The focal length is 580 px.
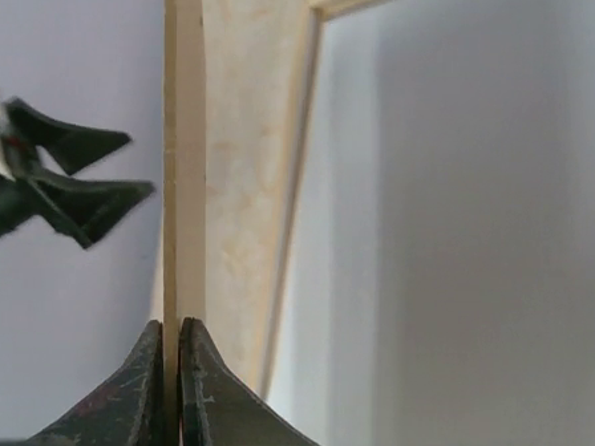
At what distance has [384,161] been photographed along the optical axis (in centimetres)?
43.3

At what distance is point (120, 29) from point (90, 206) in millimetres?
387

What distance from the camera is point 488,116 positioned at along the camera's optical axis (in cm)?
36.7

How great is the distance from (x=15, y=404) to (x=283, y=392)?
18.69 inches

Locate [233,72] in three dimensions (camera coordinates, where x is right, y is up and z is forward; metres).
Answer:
(-0.074, 0.168, 0.648)

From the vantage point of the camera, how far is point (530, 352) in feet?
1.072

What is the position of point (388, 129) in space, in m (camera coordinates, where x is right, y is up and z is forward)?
(0.062, 0.067, 0.433)

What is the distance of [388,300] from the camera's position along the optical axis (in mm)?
415

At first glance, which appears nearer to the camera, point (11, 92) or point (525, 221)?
point (525, 221)

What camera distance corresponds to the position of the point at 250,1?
2.063ft

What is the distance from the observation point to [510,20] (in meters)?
0.362

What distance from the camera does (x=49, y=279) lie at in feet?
2.485

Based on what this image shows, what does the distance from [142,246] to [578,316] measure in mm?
632

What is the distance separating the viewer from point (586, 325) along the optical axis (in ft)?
1.003

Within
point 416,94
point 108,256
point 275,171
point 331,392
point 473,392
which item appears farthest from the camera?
point 108,256

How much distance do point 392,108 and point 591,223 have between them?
0.544 feet

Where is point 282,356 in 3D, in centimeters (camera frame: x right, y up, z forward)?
(-1.5, -11.9, 51.3)

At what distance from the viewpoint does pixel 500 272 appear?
1.142 feet

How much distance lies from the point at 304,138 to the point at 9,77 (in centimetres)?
43.0

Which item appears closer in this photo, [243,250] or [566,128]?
[566,128]

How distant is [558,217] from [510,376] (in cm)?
8.9

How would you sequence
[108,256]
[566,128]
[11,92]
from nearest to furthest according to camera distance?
[566,128] → [11,92] → [108,256]

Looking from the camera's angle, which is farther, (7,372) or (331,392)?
(7,372)
